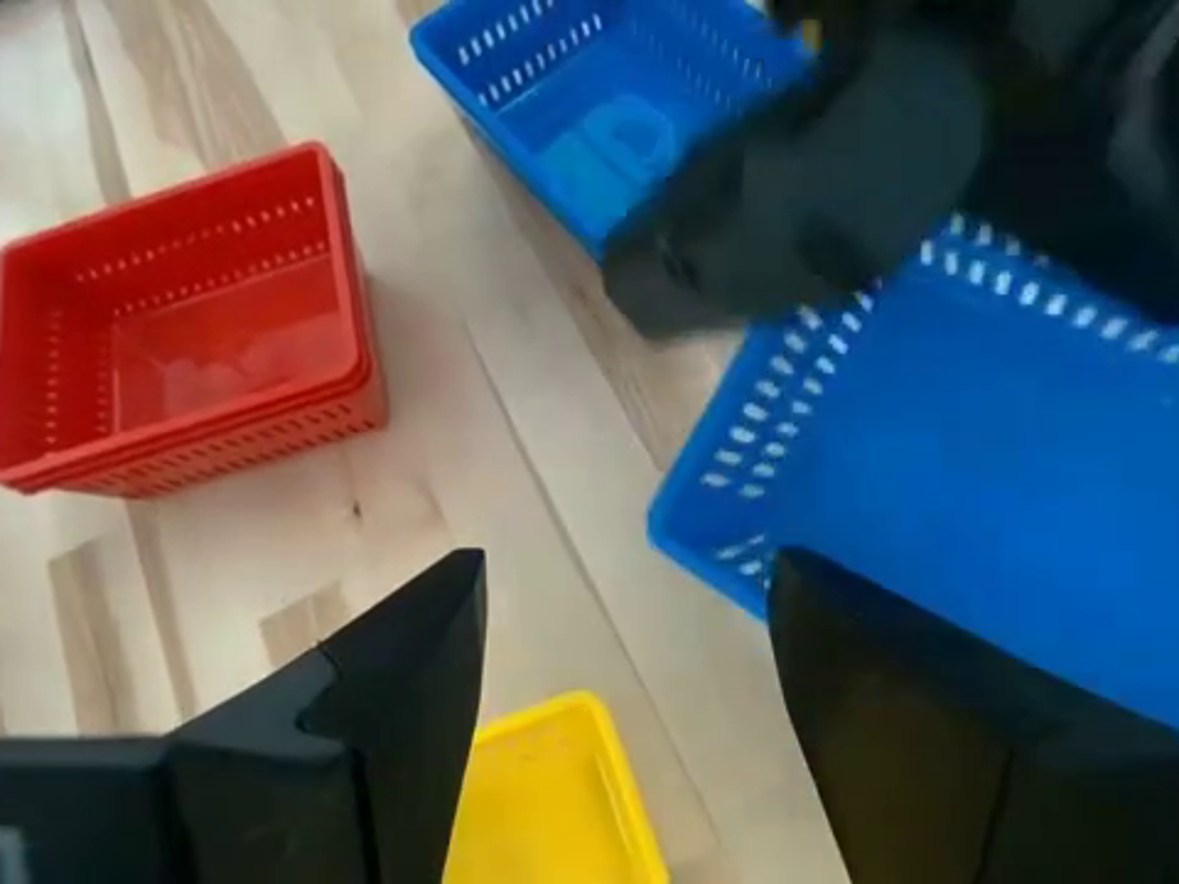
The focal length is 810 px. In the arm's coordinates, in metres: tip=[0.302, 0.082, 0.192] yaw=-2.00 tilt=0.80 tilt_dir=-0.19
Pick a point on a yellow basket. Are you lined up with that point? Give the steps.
Yellow basket: at (551, 821)
Where the gripper would land if it went straight down: (718, 715)
Offset right in the image ≈ -0.061 m
Offset up in the image ≈ -0.035 m
Image right, in the arm's axes = (cos(yaw), sin(yaw)) = (cos(-2.00), sin(-2.00)) = (-0.416, -0.909)
Image up, in the arm's axes = (-sin(yaw), cos(yaw)) = (0.909, -0.416)
Move = offset right × image right + offset up × image up = -0.061 × (-0.416, -0.909) + (-0.035) × (0.909, -0.416) = (-0.006, 0.070) m
Goal = tip + move = (0.302, 0.082) + (-0.006, 0.070) = (0.296, 0.152) m
Length of the move = √((-0.006)² + 0.070²) = 0.070 m
Lined up (within 0.02 m)? 0.070 ≥ 0.02, so no
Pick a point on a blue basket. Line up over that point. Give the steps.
Blue basket: at (588, 82)
Where the gripper would land if it went straight down: (718, 715)
Offset right in the image ≈ -0.040 m
Offset up in the image ≈ 0.309 m
Image right, in the arm's axes = (cos(yaw), sin(yaw)) = (cos(-2.00), sin(-2.00)) = (-0.416, -0.909)
Image up, in the arm's axes = (-sin(yaw), cos(yaw)) = (0.909, -0.416)
Move = offset right × image right + offset up × image up = -0.040 × (-0.416, -0.909) + 0.309 × (0.909, -0.416) = (0.298, -0.092) m
Goal = tip + move = (0.302, 0.082) + (0.298, -0.092) = (0.600, -0.010) m
Length of the move = √(0.298² + (-0.092)²) = 0.312 m
Already lined up (within 0.02 m)? 0.312 ≥ 0.02, so no
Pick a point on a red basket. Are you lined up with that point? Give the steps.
Red basket: at (185, 359)
Where the gripper would land if it went straight down: (718, 715)
Offset right in the image ≈ -0.241 m
Offset up in the image ≈ 0.168 m
Image right, in the arm's axes = (cos(yaw), sin(yaw)) = (cos(-2.00), sin(-2.00)) = (-0.416, -0.909)
Image up, in the arm's axes = (-sin(yaw), cos(yaw)) = (0.909, -0.416)
Move = offset right × image right + offset up × image up = -0.241 × (-0.416, -0.909) + 0.168 × (0.909, -0.416) = (0.253, 0.149) m
Goal = tip + move = (0.302, 0.082) + (0.253, 0.149) = (0.555, 0.231) m
Length of the move = √(0.253² + 0.149²) = 0.294 m
Lined up (within 0.02 m)? 0.294 ≥ 0.02, so no
